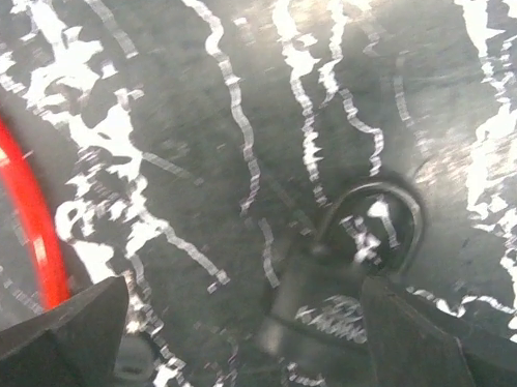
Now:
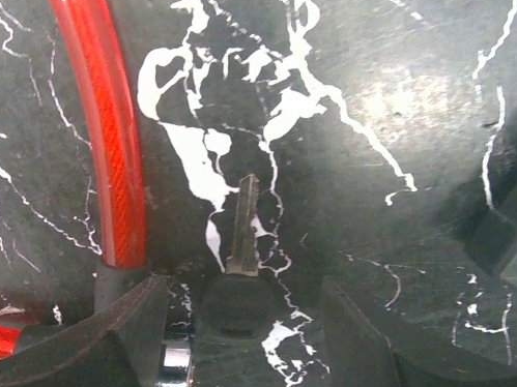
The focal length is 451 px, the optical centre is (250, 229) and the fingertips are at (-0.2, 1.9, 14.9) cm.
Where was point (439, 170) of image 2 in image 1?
[238, 270]
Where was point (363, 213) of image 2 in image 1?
[198, 296]
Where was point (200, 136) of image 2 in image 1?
[96, 247]
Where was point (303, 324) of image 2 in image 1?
[180, 367]
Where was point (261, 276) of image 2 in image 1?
[142, 336]
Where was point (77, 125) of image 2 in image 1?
[29, 243]
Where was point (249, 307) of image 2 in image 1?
[137, 354]
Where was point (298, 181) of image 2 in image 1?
[155, 275]
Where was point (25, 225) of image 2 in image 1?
[7, 298]
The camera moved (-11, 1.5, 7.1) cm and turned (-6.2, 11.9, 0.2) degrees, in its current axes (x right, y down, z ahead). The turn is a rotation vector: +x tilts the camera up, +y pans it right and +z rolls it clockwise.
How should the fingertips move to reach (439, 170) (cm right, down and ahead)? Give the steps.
Same point in image 1: (238, 270)
Lens distortion: small
Corrected for the turn = (238, 270) rotated by (6.2, -11.9, -0.2) degrees = (143, 222)
Disparity in x = 143 - 439 = -296 px
Pixels from centre = 143 - 250 = -107 px
Depth = (focal length * move right - pixels from centre * move ahead) / disparity = (451 * (-11) - (-107) * 7.1) / (-296) = (-4961 - (-759.7)) / (-296) = -4201.3 / (-296) = 14.2 cm
Right of the camera = (x - centre x) * depth / focal length = (439 - 250) * 14.2 / 451 = 6.0 cm
Down from the camera = (y - centre y) * depth / focal length = (170 - 229) * 14.2 / 451 = -1.9 cm
Offset = (right, down, depth) - fingertips = (6.0, -1.9, 14.2) - (-0.2, 1.9, 14.9) = (6.2, -3.8, -0.7) cm
If I closed now, would that point be between the fingertips? no
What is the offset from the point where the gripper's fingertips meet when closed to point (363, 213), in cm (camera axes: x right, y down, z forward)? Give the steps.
Same point in image 1: (198, 296)
Lens distortion: small
Corrected for the turn = (198, 296) rotated by (6.2, -11.9, -0.2) degrees = (100, 249)
Disparity in x = 100 - 363 = -263 px
Pixels from centre = 100 - 250 = -150 px
Depth = (focal length * move right - pixels from centre * move ahead) / disparity = (451 * (-11) - (-150) * 7.1) / (-263) = (-4961 - (-1065)) / (-263) = -3896 / (-263) = 14.8 cm
Right of the camera = (x - centre x) * depth / focal length = (363 - 250) * 14.8 / 451 = 3.7 cm
Down from the camera = (y - centre y) * depth / focal length = (213 - 229) * 14.8 / 451 = -0.5 cm
Offset = (right, down, depth) - fingertips = (3.7, -0.5, 14.8) - (-0.2, 1.9, 14.9) = (3.9, -2.4, -0.1) cm
If I closed now, would that point be between the fingertips? no
